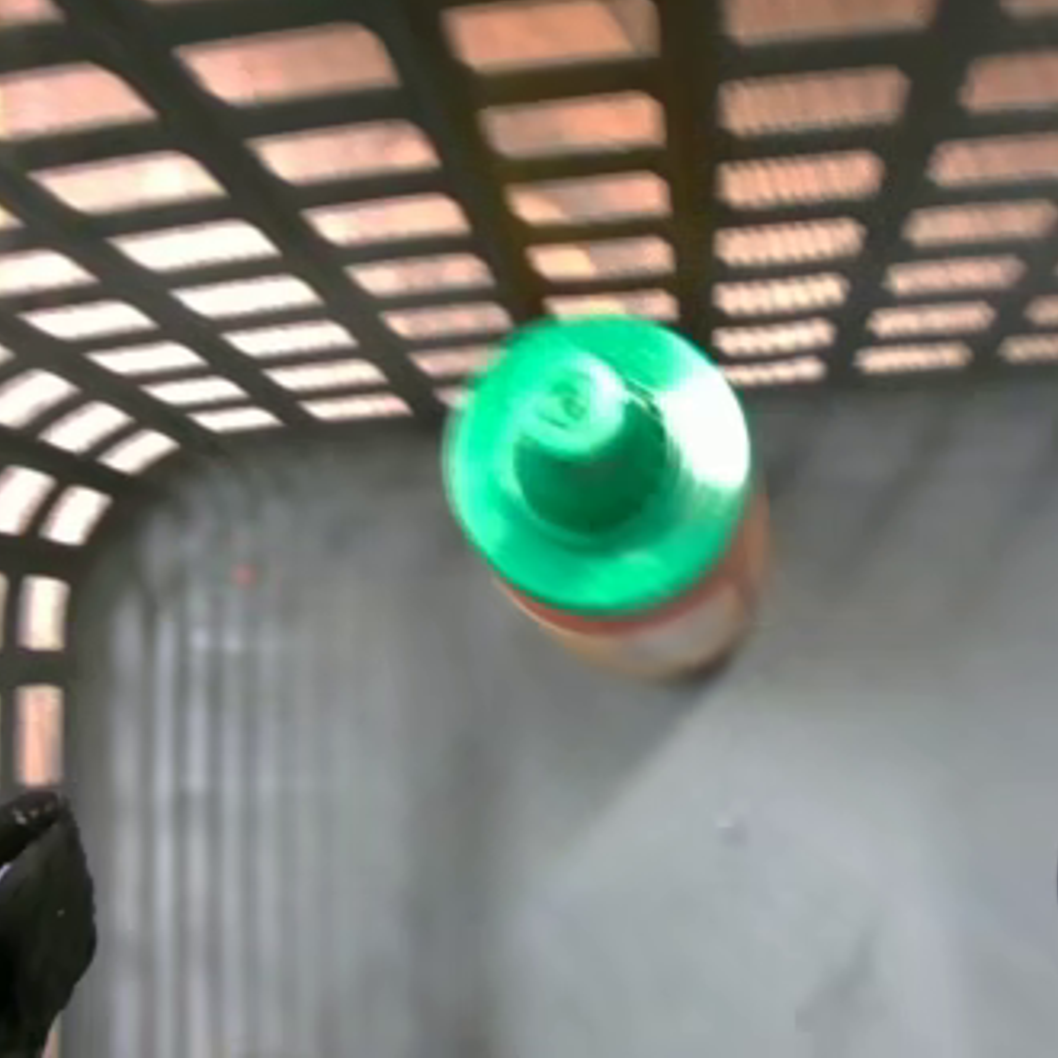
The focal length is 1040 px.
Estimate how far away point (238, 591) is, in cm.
30.2
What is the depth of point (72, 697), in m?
0.301
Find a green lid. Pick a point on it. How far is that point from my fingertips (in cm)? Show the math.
Where the fingertips would meet: pixel (584, 853), depth ≈ 9.5 cm
Green lid: pixel (594, 460), depth ≈ 15.8 cm
Ahead = object depth − fingertip depth = 15.8 − 9.5 = 6.3 cm
Right of the fingertips ≈ 0.1 cm
Down from the fingertips ≈ -3.7 cm
Straight-line distance = √(ahead² + right² + down²) = √(6.3² + 0.1² + (-3.7)²) = 7.3 cm
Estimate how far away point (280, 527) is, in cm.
30.3
